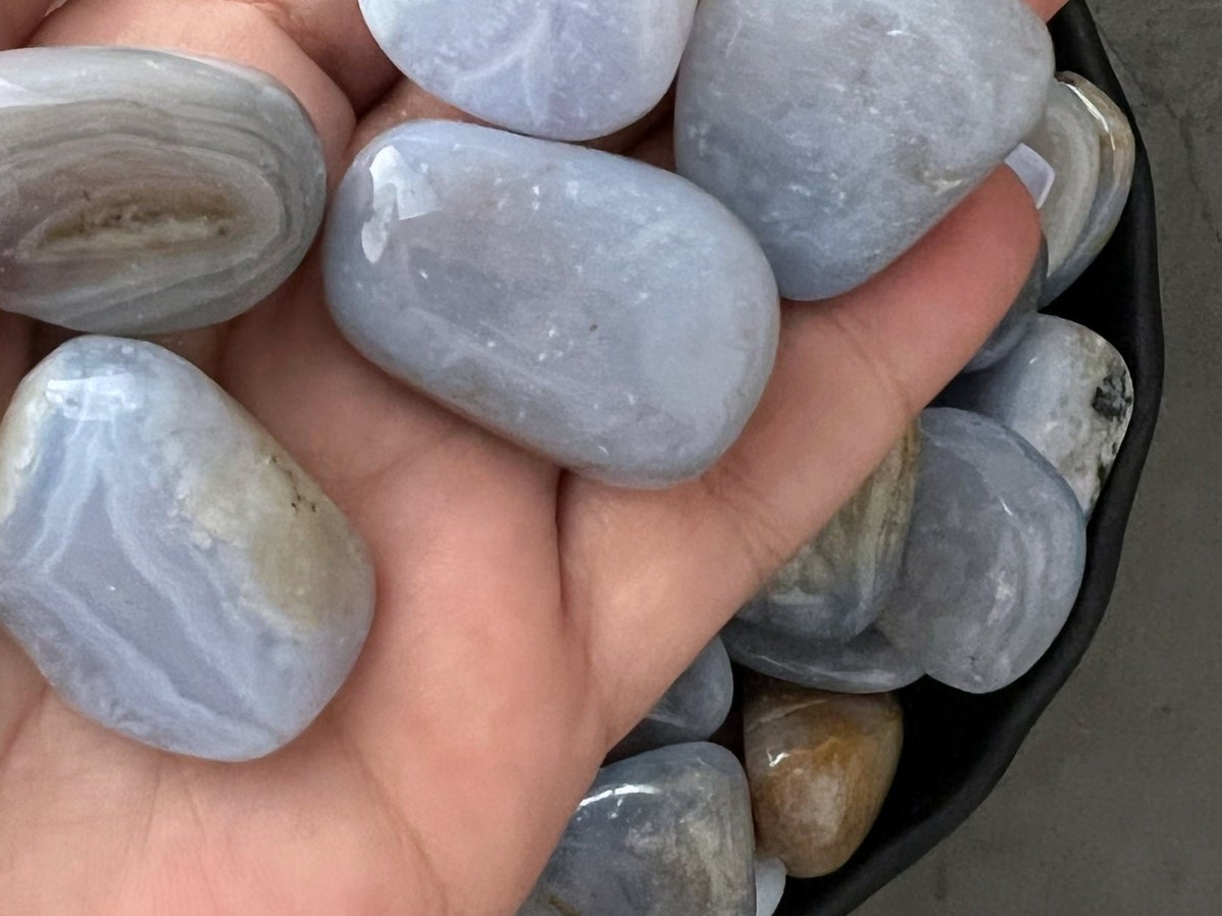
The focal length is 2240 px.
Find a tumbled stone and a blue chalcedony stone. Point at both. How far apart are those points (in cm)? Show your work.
Tumbled stone: at (92, 185), depth ~ 22.4 cm
Blue chalcedony stone: at (554, 298), depth ~ 23.4 cm
Offset in the image plane ~ 4.8 cm
Depth offset = 23.4 - 22.4 = 1.0 cm
Distance = sqrt(offset in the image plane**2 + depth offset**2) = sqrt(4.8**2 + 1.0**2) = 4.9 cm
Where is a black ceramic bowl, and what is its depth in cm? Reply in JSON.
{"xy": [1098, 299], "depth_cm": 31.6}
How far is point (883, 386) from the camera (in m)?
0.257
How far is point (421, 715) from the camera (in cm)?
23.4
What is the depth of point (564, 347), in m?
0.234
